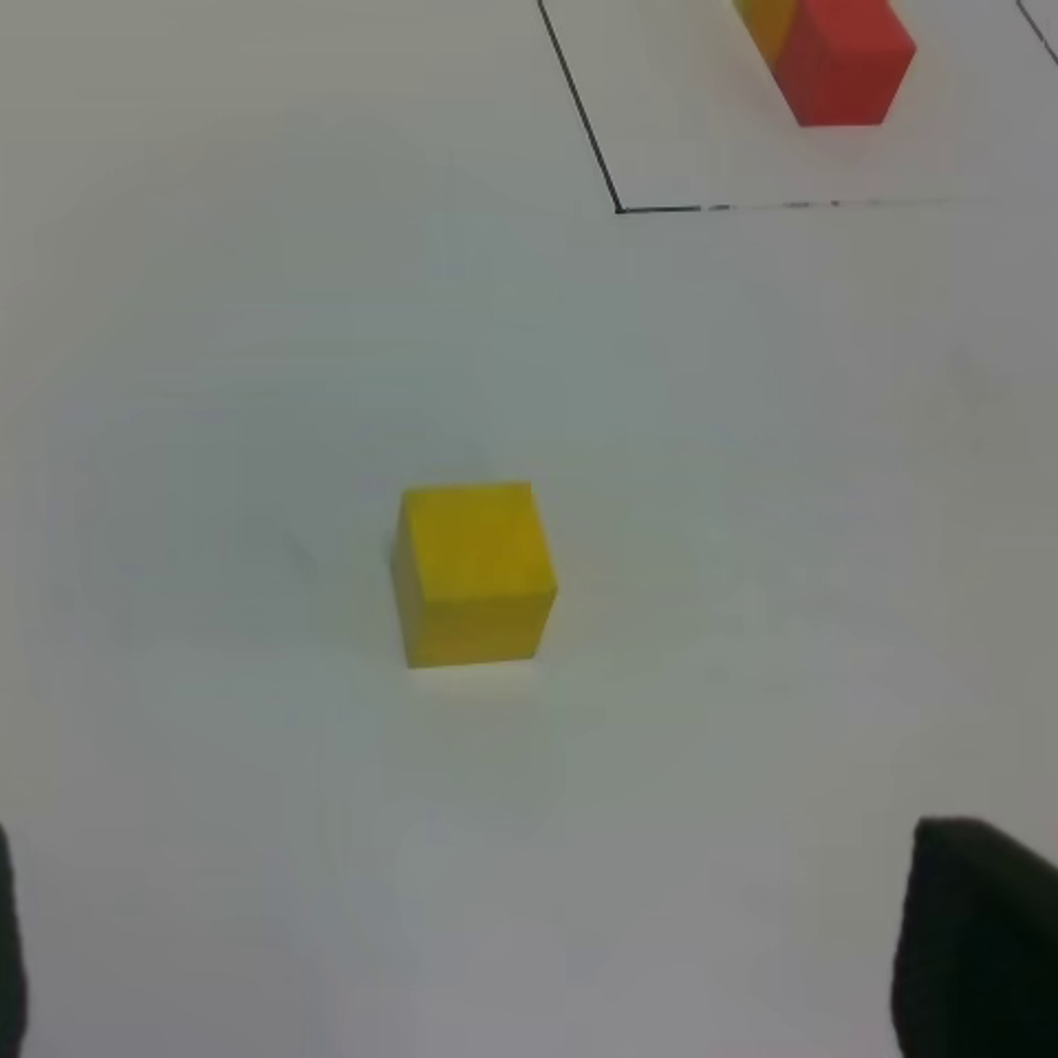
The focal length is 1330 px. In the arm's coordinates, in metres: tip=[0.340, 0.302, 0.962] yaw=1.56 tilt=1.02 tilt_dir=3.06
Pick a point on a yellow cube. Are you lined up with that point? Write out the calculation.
Yellow cube: at (472, 567)
Spot straight below the gripper: below the picture
Gap right in the picture ≈ 0.029 m
Gap up in the picture ≈ 0.162 m
Picture right, in the arm's axes = (cos(yaw), sin(yaw)) = (cos(1.56), sin(1.56)) = (0.011, 1.000)
Picture up, in the arm's axes = (-sin(yaw), cos(yaw)) = (-1.000, 0.011)
Move = gap right * picture right + gap up * picture up = 0.029 * (0.011, 1.000) + 0.162 * (-1.000, 0.011) = (-0.162, 0.031) m
Goal = tip + move = (0.340, 0.302) + (-0.162, 0.031) = (0.178, 0.333) m
Length of the move = sqrt((-0.162)^2 + 0.031^2) = 0.165 m
Lined up (within 0.02 m)? 0.165 >= 0.02, so no
